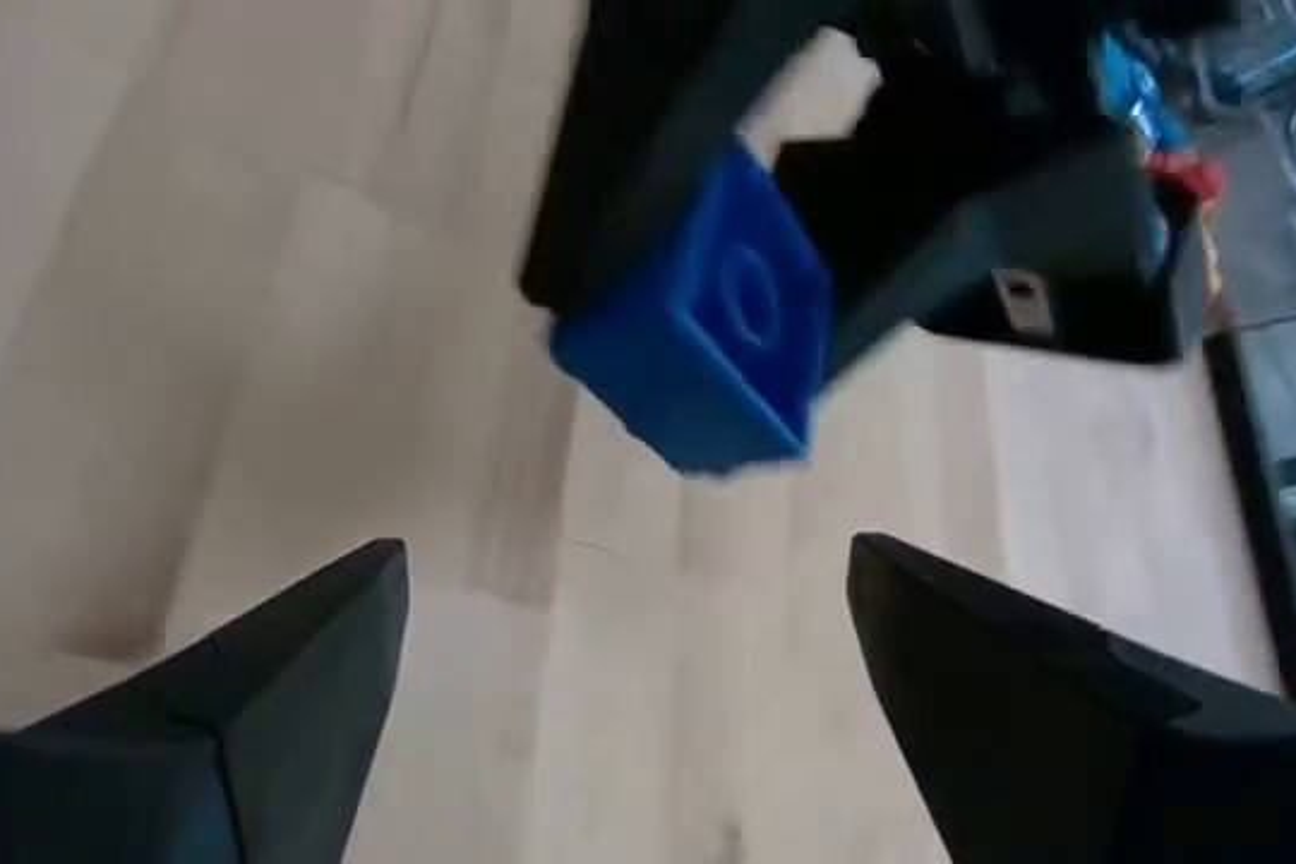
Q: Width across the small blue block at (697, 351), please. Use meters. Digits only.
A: 0.035
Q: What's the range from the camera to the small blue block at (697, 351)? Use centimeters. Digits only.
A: 8.6
